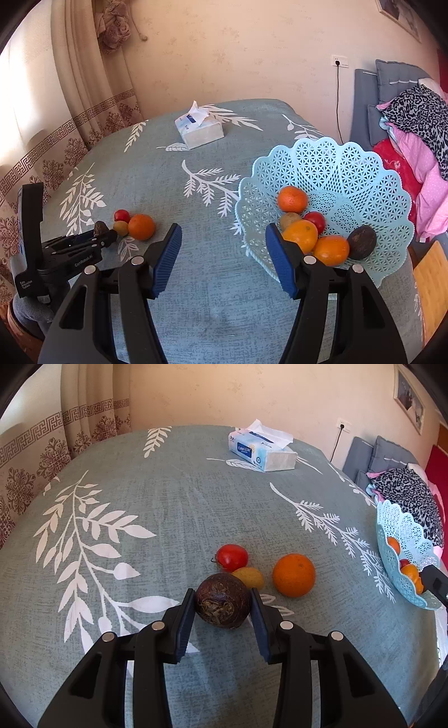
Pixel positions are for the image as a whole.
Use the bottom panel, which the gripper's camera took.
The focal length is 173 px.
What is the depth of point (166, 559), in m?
0.156
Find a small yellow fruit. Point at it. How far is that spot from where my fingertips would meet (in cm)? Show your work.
Where the fingertips would meet: at (221, 593), depth ≈ 13.1 cm
Small yellow fruit: at (250, 577), depth ≈ 13.1 cm
Ahead = object depth − fingertip depth = 13.1 − 13.1 = 0.0 cm
Right of the fingertips ≈ 2.2 cm
Down from the fingertips ≈ -1.3 cm
Distance = √(ahead² + right² + down²) = √(0.0² + 2.2² + (-1.3)²) = 2.6 cm
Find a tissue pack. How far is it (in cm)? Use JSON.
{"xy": [261, 452], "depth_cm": 26.2}
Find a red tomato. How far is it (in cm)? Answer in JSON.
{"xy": [232, 558], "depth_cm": 14.1}
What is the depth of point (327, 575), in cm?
16.1
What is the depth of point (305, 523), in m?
0.210
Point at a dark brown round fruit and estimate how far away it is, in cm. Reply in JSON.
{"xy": [221, 600], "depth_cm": 10.1}
